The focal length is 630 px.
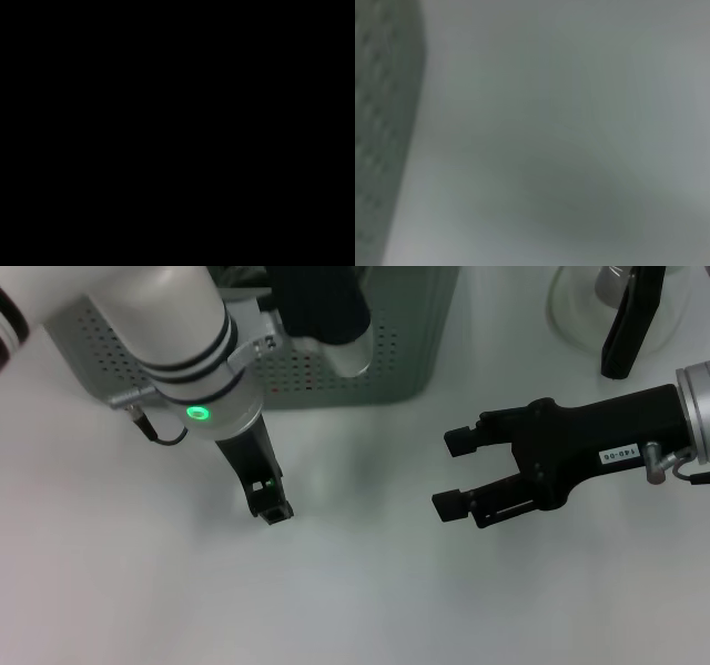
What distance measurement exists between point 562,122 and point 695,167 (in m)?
0.05

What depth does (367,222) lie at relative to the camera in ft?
0.54

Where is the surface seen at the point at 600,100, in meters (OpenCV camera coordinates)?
(0.023, -0.011, 0.222)

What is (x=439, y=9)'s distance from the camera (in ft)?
0.75

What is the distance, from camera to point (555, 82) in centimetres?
22.3

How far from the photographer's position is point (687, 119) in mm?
220

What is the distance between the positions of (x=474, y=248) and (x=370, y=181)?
5.8cm

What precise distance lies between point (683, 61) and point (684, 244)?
0.06m

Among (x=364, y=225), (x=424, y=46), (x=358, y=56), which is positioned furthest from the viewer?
(x=424, y=46)

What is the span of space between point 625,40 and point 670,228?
0.220 ft

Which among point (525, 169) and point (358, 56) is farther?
point (525, 169)

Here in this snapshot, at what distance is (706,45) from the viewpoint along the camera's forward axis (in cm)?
22.7

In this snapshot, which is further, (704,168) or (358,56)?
(704,168)

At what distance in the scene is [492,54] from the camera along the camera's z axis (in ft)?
0.74

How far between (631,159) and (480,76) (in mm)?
59

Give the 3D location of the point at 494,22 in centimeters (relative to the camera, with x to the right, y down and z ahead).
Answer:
(-1.4, -3.9, 22.8)

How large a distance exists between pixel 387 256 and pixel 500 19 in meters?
0.09

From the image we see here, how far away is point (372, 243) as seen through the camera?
0.17 m

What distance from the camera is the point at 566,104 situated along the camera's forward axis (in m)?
0.22

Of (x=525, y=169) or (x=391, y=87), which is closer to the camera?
(x=391, y=87)

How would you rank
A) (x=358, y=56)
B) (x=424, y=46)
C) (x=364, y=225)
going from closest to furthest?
(x=358, y=56) < (x=364, y=225) < (x=424, y=46)

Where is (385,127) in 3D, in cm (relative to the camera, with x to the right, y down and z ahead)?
(-3.9, -0.1, 16.8)

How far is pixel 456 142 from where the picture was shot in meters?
0.22
